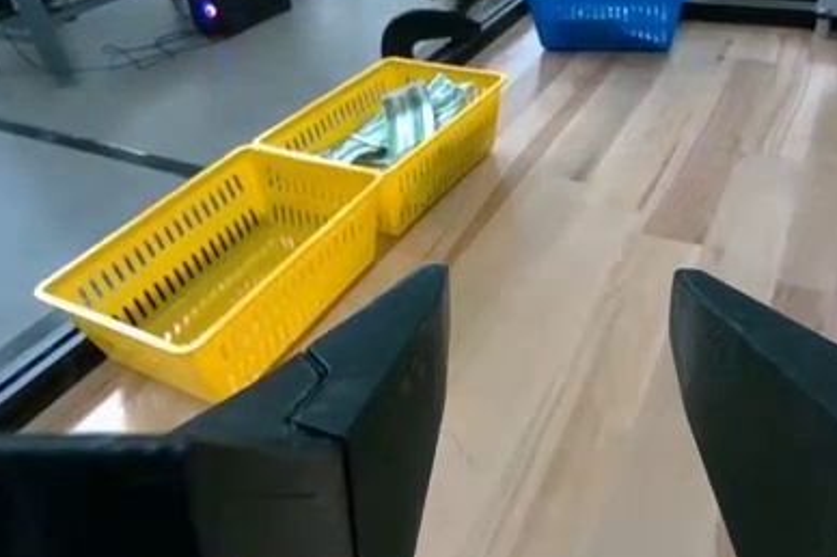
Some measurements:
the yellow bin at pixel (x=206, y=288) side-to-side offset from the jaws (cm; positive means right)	-19.1
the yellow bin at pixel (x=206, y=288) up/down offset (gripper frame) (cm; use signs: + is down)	14.3
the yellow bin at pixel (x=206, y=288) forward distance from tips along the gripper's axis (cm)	27.8
